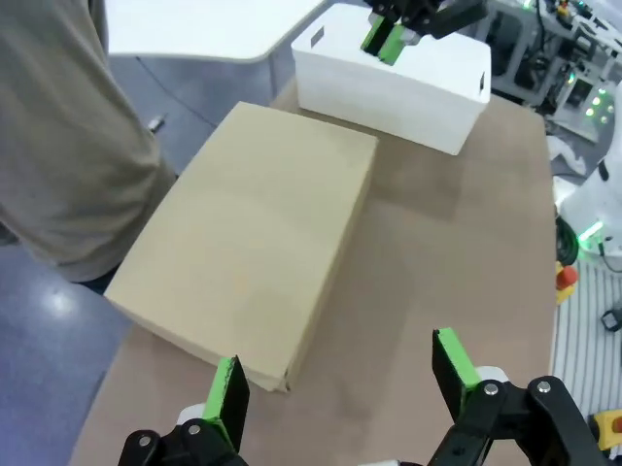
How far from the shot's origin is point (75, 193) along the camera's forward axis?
400 millimetres

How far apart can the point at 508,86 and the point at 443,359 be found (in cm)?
299.1

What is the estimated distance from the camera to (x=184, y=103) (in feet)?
6.583

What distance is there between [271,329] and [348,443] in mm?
186

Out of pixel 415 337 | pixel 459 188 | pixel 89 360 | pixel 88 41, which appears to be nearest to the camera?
pixel 88 41

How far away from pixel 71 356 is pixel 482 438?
1605 millimetres

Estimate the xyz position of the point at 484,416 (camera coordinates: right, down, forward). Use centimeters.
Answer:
(4.2, 4.2, 7.5)

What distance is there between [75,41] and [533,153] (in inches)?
33.33

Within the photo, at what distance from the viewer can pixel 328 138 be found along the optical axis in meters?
0.468

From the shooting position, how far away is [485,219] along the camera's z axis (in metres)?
0.563

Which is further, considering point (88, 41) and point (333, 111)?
point (333, 111)

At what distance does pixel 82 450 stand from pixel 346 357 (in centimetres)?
39.5

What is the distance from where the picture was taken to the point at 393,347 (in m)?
0.451

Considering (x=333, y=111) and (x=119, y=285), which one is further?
(x=333, y=111)

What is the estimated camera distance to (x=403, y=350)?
1.469 ft

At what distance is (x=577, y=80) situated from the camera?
199.8cm

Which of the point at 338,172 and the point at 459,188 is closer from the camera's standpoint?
the point at 338,172

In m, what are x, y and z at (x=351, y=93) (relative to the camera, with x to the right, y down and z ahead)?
(0.063, -0.292, 0.604)

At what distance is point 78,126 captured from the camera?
352 millimetres

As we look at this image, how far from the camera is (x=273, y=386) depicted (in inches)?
14.49

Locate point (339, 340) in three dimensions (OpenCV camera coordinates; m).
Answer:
(0.029, 0.118, 0.453)

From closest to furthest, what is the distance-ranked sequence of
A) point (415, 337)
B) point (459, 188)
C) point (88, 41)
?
1. point (88, 41)
2. point (415, 337)
3. point (459, 188)

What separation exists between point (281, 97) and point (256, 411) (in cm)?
60.1
